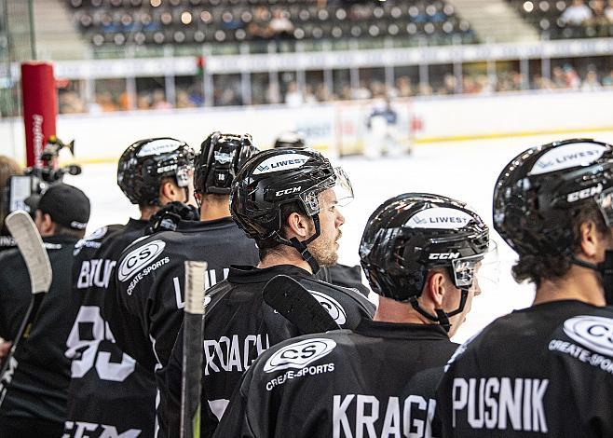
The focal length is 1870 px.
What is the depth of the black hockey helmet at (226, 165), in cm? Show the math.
Edge pixels: (239, 134), (198, 193)
True size ≈ 21.3 cm
Size in pixels = √((239 - 198)² + (193 - 134)²) = 72 px
Depth = focal length × true size / size in pixels = 1870 × 21.3 / 72 = 553.2 cm
